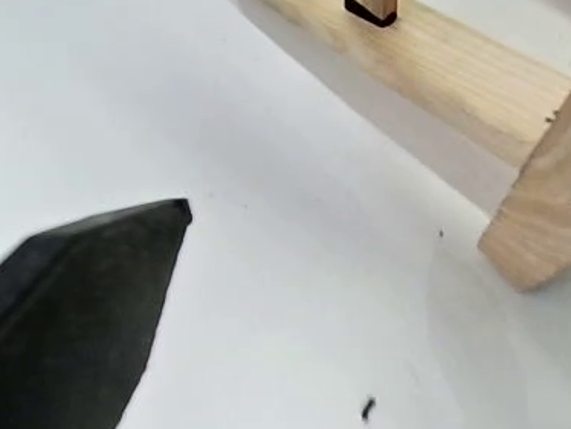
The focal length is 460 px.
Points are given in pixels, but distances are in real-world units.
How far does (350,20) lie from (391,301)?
0.141 m

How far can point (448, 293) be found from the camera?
0.178 metres

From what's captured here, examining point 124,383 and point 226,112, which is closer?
point 124,383

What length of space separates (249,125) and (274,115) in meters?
0.014

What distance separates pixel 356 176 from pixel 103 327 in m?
0.155

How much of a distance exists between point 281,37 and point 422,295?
171 mm

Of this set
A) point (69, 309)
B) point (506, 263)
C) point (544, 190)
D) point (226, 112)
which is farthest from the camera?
point (226, 112)

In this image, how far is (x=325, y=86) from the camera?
0.243 m

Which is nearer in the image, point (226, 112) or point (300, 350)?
point (300, 350)

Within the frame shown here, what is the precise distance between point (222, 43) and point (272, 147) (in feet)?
0.277

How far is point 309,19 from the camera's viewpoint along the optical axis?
0.792 ft

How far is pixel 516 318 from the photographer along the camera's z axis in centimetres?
16.8

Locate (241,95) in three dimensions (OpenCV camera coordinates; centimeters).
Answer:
(-2.3, -6.5, 25.4)

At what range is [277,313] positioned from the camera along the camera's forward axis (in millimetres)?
190

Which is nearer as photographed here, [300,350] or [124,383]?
[124,383]

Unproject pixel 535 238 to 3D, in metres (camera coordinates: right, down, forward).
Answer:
(0.079, 0.008, 0.138)

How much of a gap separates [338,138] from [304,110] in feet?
0.086

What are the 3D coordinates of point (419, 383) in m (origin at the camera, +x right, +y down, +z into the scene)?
(0.049, 0.062, 0.167)

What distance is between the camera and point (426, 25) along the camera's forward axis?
21.3 centimetres

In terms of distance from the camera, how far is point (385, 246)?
19.4 centimetres

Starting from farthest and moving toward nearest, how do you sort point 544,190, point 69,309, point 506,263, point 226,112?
point 226,112
point 506,263
point 544,190
point 69,309

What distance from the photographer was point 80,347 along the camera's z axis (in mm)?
71

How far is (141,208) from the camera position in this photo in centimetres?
9.1
